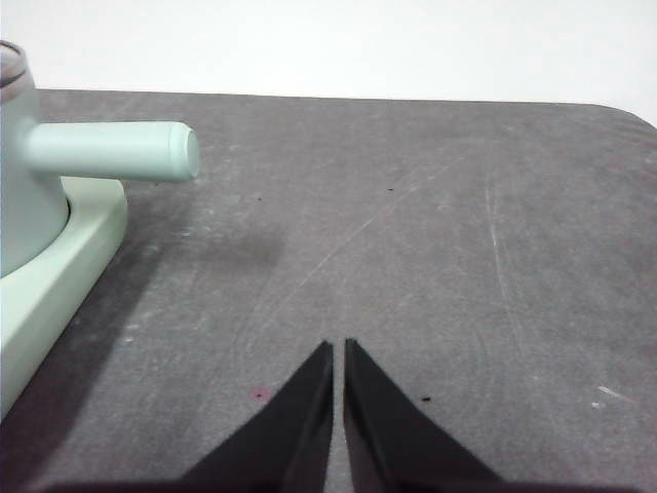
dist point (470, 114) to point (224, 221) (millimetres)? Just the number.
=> 405
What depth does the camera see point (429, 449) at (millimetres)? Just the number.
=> 73
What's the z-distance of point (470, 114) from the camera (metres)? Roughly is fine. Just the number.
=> 0.64
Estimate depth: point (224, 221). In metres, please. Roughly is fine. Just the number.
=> 0.39
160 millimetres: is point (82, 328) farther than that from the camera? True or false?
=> True.
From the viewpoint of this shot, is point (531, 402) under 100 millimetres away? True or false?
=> False.
